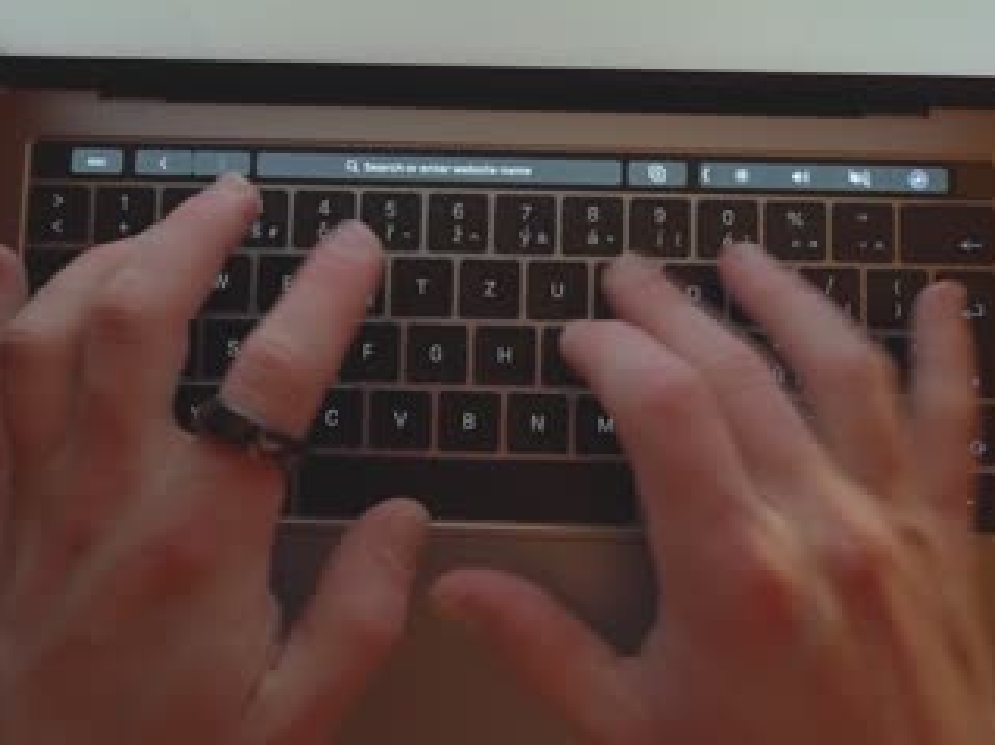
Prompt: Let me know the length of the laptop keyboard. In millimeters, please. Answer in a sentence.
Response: Along its longest axis, the laptop keyboard measures 271 mm.

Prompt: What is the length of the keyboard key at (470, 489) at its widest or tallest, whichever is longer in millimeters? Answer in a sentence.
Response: In the real world, the longest dimension of the keyboard key at (470, 489) is about 92 mm.

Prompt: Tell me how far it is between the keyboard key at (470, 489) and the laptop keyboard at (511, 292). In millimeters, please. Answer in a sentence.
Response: The distance of the keyboard key at (470, 489) from the laptop keyboard at (511, 292) is about 57 mm.

